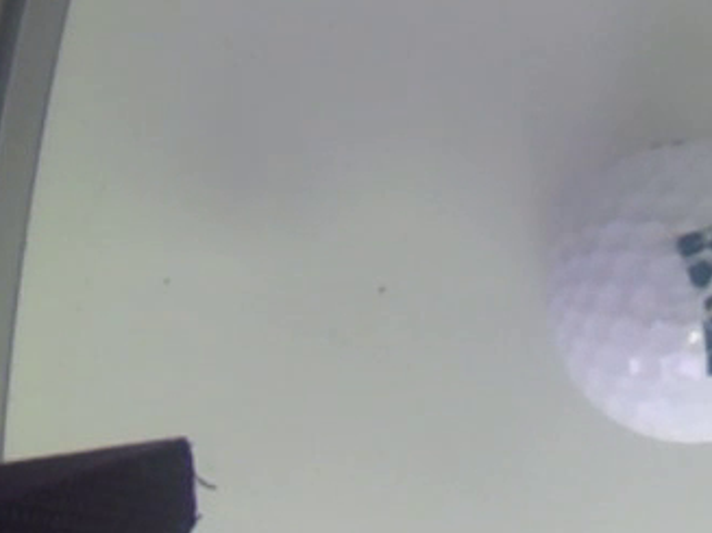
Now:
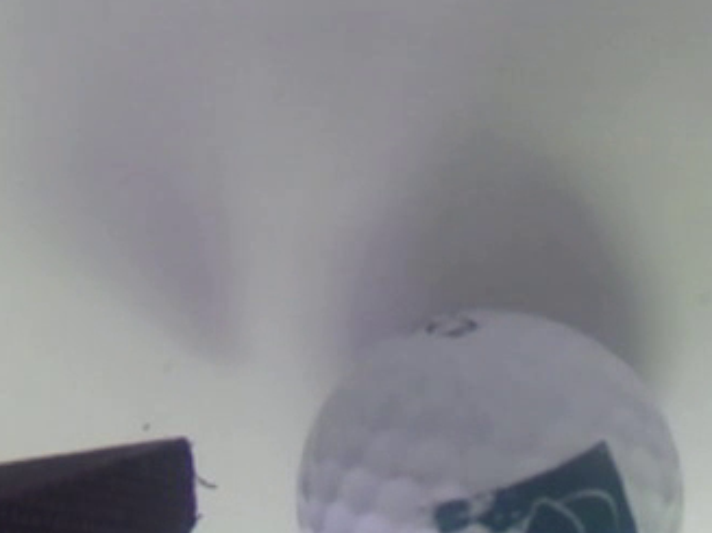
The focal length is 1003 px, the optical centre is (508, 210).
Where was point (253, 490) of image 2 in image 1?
[475, 336]
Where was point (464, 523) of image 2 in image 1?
[700, 247]
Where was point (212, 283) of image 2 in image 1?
[448, 165]
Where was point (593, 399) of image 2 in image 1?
out of view
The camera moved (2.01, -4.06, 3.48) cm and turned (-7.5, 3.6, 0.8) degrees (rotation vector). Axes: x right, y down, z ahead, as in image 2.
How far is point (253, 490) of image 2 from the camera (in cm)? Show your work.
Same point in image 1: (475, 336)
Lens distortion: too large to triangulate
Depth ≈ 13.5 cm
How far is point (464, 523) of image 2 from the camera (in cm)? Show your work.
Same point in image 1: (700, 247)
Lens distortion: too large to triangulate
Depth ≈ 8.9 cm
